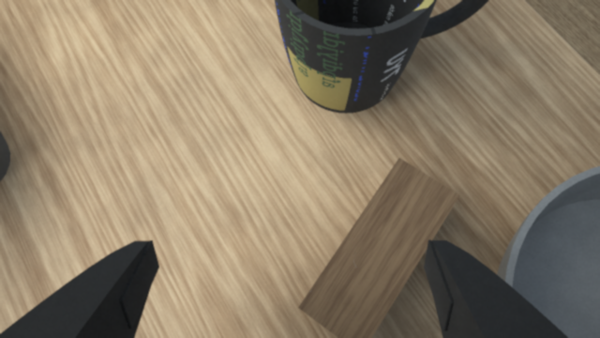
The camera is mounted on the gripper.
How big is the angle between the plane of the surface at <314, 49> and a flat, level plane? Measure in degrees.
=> 89
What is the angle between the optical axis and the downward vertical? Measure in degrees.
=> 17
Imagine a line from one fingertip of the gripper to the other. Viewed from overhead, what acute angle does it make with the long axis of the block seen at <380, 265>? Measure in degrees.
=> 55
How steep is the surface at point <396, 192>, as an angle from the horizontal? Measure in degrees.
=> 0
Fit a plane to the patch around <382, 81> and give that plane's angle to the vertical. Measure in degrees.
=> 4
